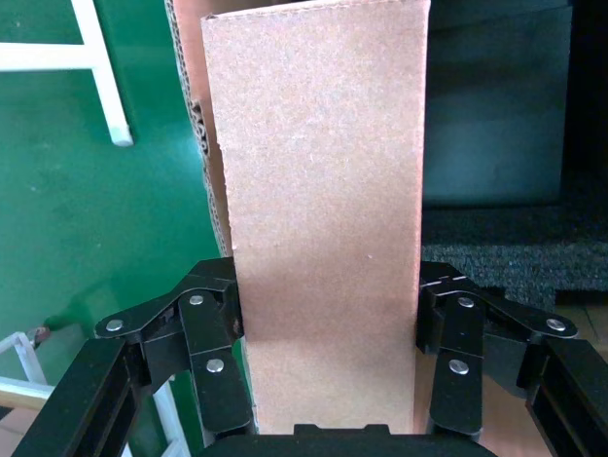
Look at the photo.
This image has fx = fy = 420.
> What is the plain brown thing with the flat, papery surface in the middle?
A piece of cardboard, possibly a box
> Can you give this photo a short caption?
Robot gripper holding brown cardboard
> Along the camera's depth axis, how much farther is the spot at (136,201) than the spot at (338,114) (metres)? Round it.
Approximately 1.36 m.
> Please compare the spot at (109,250) and the spot near (318,172) and say which is nearer to the camera.
The spot near (318,172).
> When you look at this picture and think about how far things are from the camera, which would you say is nearer, the spot at (482,83) or the spot at (8,139)?
The spot at (482,83).
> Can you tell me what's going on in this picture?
A black two-jawed gripper is closed around a brown cardboard piece, with a green floor and white frame parts on the left and dark material on the right.
> Give me the range from the camera to the spot at (301,170). Report lengths in metres. Round it.
Approximately 0.12 m.
